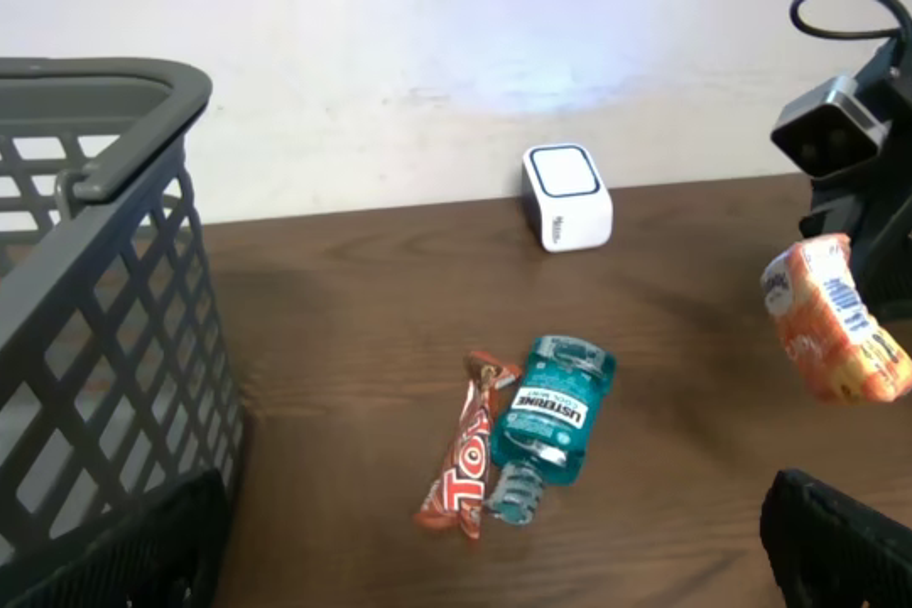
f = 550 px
For alignment with the grey basket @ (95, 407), what lateral step should the arm take?
(A) 15.8 centimeters right (B) 15.8 centimeters left
Answer: B
Compared with the jaws, is the teal bottle on the left or the right?
(A) left (B) right
Answer: B
Distance between end-effector fingertips and the red wrapper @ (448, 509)?
(A) 56.6 centimeters (B) 106.1 centimeters (C) 199.0 centimeters (D) 30.2 centimeters
Answer: D
Along the direction of approach, how far does the teal bottle lie ahead of the tips?
(A) 26.6 centimeters (B) 53.7 centimeters
Answer: A
